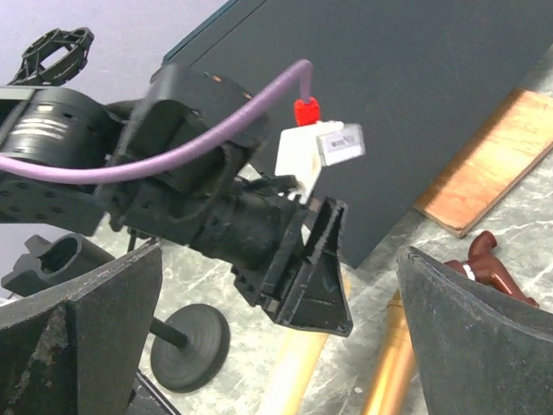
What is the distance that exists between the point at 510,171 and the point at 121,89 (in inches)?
27.00

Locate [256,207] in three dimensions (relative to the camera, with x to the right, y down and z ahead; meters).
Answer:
(-0.014, 0.000, 0.288)

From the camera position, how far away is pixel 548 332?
6.7 cm

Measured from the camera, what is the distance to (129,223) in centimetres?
25.9

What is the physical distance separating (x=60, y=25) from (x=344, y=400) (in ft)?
2.36

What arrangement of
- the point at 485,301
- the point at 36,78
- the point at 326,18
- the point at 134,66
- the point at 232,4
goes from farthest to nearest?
the point at 134,66
the point at 36,78
the point at 326,18
the point at 232,4
the point at 485,301

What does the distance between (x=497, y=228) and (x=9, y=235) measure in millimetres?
774

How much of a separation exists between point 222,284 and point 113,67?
1.578ft

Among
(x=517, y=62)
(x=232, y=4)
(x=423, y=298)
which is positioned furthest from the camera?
(x=517, y=62)

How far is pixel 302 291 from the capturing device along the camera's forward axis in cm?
28.9

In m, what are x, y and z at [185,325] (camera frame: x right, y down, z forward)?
(-0.117, 0.152, 0.521)

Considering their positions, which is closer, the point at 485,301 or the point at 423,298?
the point at 485,301

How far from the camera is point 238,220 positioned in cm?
28.0

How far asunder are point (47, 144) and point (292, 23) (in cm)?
25.9

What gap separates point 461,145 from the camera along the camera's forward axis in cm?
47.6

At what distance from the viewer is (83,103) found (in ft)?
0.82

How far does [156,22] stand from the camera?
79.4 centimetres

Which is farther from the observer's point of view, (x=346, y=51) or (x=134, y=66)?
(x=134, y=66)

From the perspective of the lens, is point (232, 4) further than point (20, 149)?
Yes

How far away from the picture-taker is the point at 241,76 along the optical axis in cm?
37.4

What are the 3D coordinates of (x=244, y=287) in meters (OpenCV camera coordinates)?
(-0.025, 0.063, 0.318)

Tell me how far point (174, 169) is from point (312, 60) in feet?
0.76

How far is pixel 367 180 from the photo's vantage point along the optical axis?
435 millimetres
